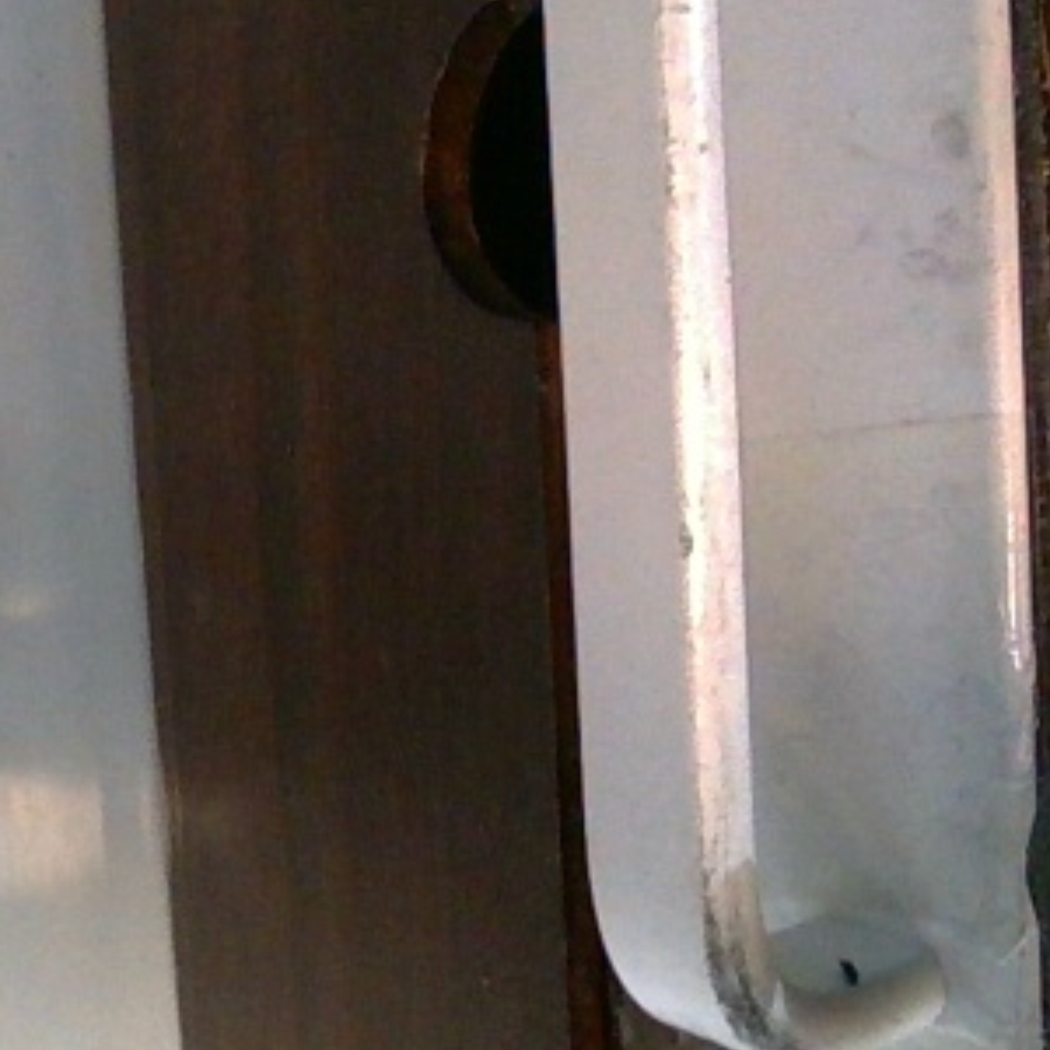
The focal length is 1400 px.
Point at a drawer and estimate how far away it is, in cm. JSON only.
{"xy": [302, 533], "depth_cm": 20.5}
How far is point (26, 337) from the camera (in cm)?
25.0
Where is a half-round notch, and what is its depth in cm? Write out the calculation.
Location: (491, 162)
Edges: (476, 11), (493, 311)
Size in the image = √((493 - 476)² + (311 - 11)²) = 300 px
Real size ≈ 3.5 cm
Distance = focal length · real size / size in the image = 1400 · 3.5 / 300 = 16.3 cm
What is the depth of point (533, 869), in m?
0.166
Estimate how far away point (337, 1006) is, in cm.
20.9
